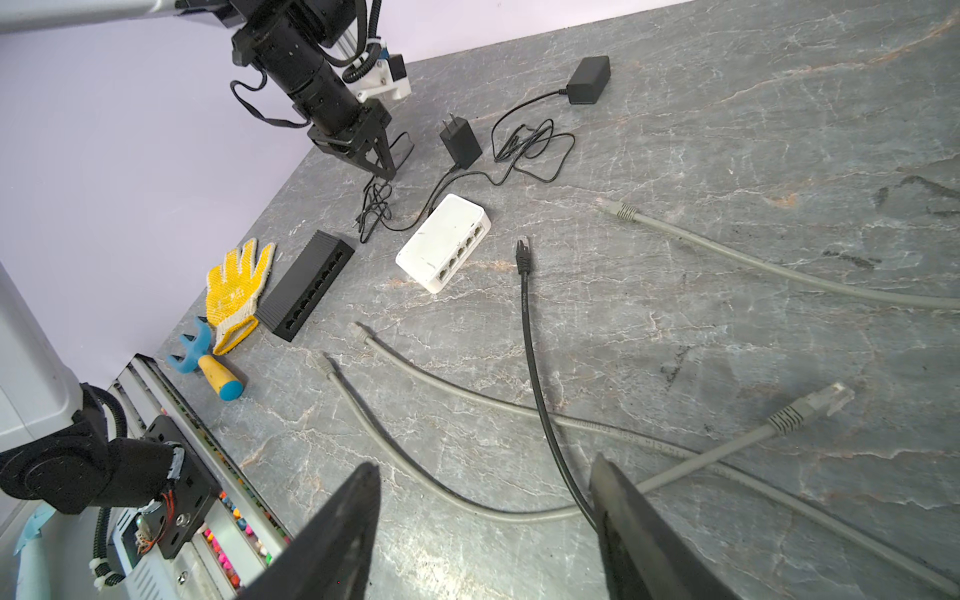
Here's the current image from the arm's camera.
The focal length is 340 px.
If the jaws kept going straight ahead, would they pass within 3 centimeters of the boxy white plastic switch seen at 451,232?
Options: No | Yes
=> No
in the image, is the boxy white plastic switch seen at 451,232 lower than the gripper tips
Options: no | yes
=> no
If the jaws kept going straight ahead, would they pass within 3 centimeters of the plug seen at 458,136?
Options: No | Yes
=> No
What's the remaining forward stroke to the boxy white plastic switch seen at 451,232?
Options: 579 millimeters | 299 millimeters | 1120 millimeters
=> 299 millimeters
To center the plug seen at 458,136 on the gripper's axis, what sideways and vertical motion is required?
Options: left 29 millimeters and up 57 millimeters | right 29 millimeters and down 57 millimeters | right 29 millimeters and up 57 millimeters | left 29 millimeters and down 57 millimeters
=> left 29 millimeters and up 57 millimeters
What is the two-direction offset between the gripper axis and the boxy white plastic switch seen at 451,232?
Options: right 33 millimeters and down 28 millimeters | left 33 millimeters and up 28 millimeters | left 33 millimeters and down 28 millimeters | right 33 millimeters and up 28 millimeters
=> left 33 millimeters and down 28 millimeters
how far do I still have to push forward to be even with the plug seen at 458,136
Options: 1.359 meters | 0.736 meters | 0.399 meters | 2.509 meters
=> 0.399 meters
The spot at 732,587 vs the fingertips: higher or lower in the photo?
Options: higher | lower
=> lower
